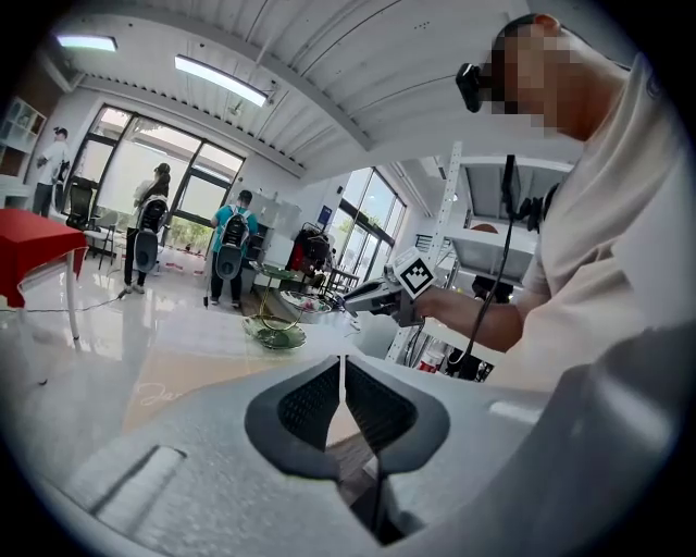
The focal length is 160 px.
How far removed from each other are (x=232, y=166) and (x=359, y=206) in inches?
141.04

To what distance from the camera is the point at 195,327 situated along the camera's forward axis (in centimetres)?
42.7

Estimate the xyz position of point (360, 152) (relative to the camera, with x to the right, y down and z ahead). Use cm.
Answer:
(23.8, -178.9, 206.0)

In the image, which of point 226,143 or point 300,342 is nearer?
point 300,342

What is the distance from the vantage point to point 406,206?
6435 millimetres

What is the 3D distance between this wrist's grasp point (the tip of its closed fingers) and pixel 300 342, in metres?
0.546

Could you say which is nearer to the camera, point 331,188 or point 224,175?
point 224,175

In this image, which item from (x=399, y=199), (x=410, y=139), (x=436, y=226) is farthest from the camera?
(x=399, y=199)

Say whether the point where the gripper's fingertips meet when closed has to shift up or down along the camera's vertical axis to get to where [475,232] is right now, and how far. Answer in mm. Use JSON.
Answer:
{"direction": "up", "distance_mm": 236}

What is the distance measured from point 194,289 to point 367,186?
5.227m

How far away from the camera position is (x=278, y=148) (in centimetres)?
263.9

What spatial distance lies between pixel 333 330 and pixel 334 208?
3.787 meters

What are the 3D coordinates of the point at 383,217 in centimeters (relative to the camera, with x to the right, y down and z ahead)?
(145.0, -218.8, 581.7)

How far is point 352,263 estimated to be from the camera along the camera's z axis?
5452 millimetres

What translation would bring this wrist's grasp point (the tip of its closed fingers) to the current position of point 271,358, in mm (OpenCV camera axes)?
(-244, 215, 369)

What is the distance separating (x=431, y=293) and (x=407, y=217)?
274.74 inches

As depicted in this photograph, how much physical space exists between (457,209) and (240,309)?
23.648ft

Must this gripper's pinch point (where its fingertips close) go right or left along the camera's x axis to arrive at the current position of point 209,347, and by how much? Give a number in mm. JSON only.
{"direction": "left", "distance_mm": 407}

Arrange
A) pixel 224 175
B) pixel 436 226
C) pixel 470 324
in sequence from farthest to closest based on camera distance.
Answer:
pixel 224 175 > pixel 436 226 > pixel 470 324

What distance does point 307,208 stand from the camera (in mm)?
3598

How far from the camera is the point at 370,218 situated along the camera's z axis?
537.5 centimetres

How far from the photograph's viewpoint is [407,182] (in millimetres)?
5194

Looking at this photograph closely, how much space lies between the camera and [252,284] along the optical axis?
2911 mm

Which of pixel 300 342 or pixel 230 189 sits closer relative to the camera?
pixel 300 342

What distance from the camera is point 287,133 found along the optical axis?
216.1 centimetres

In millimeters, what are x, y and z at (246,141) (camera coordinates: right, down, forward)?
(-1819, -2501, 2293)

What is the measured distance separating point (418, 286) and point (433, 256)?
46.6cm
